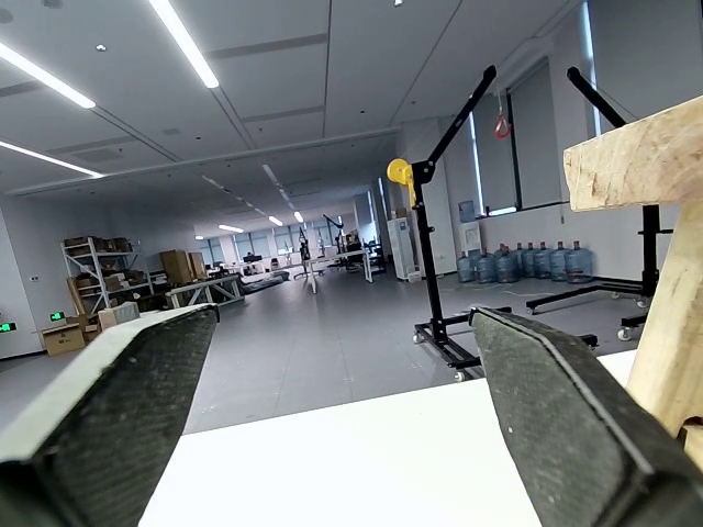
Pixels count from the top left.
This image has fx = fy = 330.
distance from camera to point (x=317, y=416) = 42.8 cm
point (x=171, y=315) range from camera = 7.7 cm
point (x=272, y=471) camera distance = 34.0 cm
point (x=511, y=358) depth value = 7.6 cm
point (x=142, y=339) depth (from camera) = 6.4 cm
